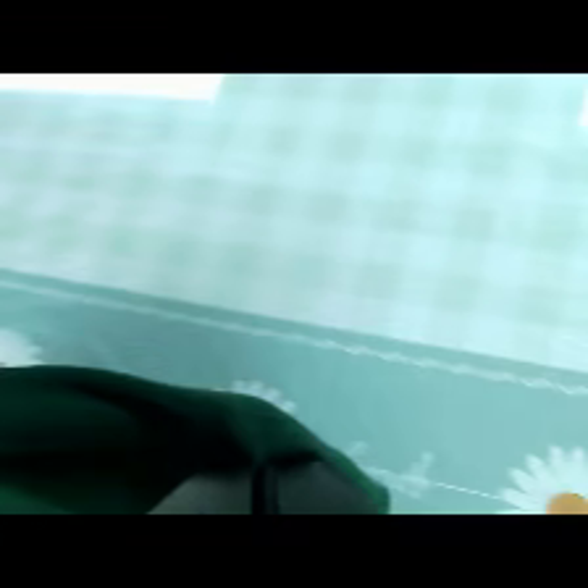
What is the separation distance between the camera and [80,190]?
0.745 metres

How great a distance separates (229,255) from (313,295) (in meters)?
0.108

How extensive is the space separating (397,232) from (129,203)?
31.7 cm

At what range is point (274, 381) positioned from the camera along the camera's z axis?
2.074 ft

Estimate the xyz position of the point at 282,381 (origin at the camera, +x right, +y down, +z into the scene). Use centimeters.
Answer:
(2.8, 5.8, 63.0)

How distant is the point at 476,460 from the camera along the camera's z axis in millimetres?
574

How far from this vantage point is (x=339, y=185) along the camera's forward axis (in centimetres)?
67.2

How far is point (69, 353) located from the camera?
689 mm

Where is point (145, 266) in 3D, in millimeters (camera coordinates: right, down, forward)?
(-127, -70, 698)

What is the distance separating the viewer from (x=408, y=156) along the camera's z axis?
663 mm

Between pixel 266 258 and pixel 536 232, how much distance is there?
27.9 cm

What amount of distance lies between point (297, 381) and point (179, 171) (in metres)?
0.293

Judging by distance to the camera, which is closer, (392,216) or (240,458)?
(240,458)

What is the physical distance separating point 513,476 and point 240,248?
14.29 inches

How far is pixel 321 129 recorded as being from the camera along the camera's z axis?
69.6 cm

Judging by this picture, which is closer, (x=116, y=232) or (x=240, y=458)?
(x=240, y=458)

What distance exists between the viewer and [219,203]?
0.698 meters

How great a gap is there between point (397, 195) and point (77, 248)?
1.242 ft

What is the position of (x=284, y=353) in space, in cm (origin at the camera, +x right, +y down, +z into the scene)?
(3.1, 2.8, 63.7)

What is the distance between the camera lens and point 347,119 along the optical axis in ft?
2.268

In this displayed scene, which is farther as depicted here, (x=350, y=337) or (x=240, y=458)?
(x=350, y=337)
